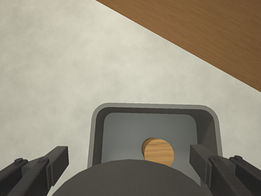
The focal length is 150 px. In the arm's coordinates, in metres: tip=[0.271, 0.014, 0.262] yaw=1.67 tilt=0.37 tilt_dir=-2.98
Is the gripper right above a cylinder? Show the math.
Cylinder: pixel (157, 151)
Spot straight below the gripper: (131, 142)
Offset right in the image ~ 0.039 m
Offset up in the image ~ -0.009 m
Image right, in the arm's axes = (cos(yaw), sin(yaw)) = (cos(1.67), sin(1.67)) = (-0.099, 0.995)
Image up, in the arm's axes = (-sin(yaw), cos(yaw)) = (-0.995, -0.099)
Move = offset right * image right + offset up * image up = 0.039 * (-0.099, 0.995) + (-0.009) * (-0.995, -0.099) = (0.005, 0.040) m
Goal = tip + move = (0.271, 0.014) + (0.005, 0.040) = (0.276, 0.054) m
Length of the move = sqrt(0.005**2 + 0.040**2) = 0.040 m
Lined up (within 0.02 m)? 0.040 >= 0.02, so no
